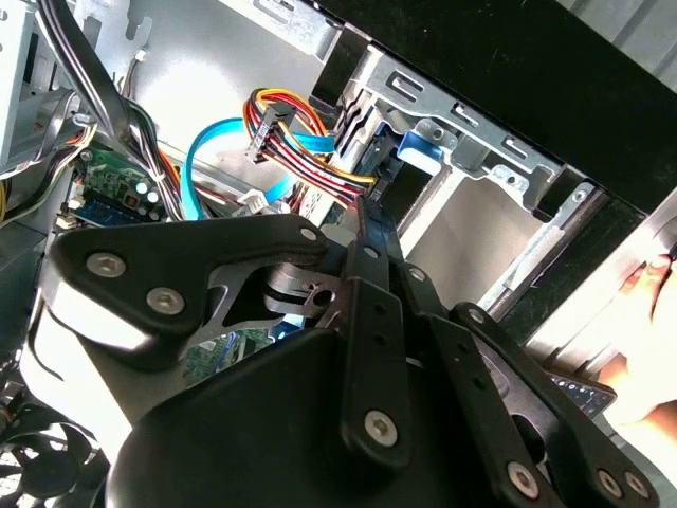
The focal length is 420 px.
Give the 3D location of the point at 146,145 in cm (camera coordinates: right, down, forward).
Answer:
(-10.8, -6.0, 23.5)

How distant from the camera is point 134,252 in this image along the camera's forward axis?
78 mm

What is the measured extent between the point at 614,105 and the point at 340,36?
0.092 metres

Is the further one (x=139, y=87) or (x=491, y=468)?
(x=139, y=87)

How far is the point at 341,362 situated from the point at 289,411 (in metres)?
0.013

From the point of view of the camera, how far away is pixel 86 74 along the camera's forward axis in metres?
0.172

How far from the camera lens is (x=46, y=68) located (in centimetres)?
27.3

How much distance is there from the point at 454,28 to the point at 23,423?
411 millimetres

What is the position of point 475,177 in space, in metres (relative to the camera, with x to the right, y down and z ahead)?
(0.054, -0.029, 0.163)

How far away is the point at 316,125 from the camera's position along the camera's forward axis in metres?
0.197

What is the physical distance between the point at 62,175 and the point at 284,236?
279 millimetres

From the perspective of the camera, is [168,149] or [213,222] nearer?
[213,222]

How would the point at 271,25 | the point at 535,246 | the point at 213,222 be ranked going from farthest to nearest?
1. the point at 535,246
2. the point at 271,25
3. the point at 213,222

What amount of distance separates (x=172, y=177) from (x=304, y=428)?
0.219 meters

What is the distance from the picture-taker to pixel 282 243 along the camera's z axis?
0.340 feet

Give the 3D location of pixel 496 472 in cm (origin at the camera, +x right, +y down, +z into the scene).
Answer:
(2.5, 3.5, 6.5)

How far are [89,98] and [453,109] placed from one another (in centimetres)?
15.3

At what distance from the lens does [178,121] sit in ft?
0.999

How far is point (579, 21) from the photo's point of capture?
0.405 feet

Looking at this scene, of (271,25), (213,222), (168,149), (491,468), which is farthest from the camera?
(168,149)

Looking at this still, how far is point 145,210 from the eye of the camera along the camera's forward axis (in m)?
0.305

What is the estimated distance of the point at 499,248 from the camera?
21.9 centimetres

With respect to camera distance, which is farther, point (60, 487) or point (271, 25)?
point (60, 487)
